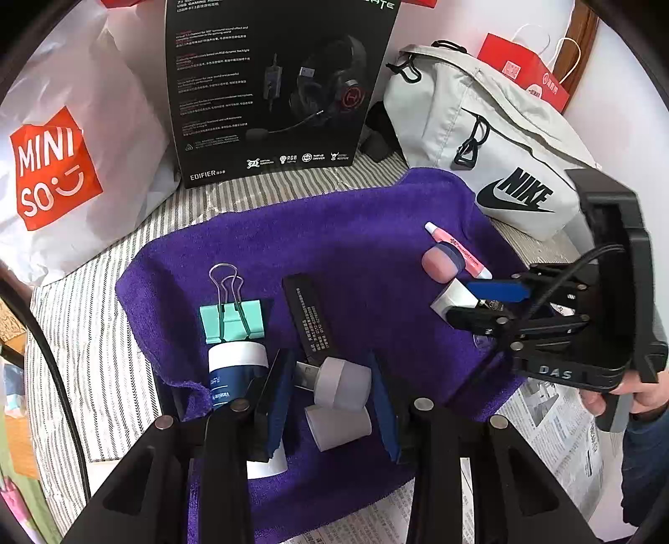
Is the grey USB adapter seen at (341, 383) further back in the scene than the point at (340, 159)? (Y/N) N
Relative to the camera, is the small grey paper roll seen at (338, 423) nearer than the black bar seen at (311, 317)? (Y/N) Y
what depth is the Vaseline tube seen at (234, 368) at
Tell me briefly. Estimated at 124mm.
How far does the camera sit from the point at (431, 232)? Tell me briefly. The point at (431, 232) sits about 247mm away.
Less than 28mm from the camera: is that where the point at (462, 450) is? (Y/N) N
Depth to the point at (439, 446), please. Tell me briefly. It's roughly 57mm from the lens.
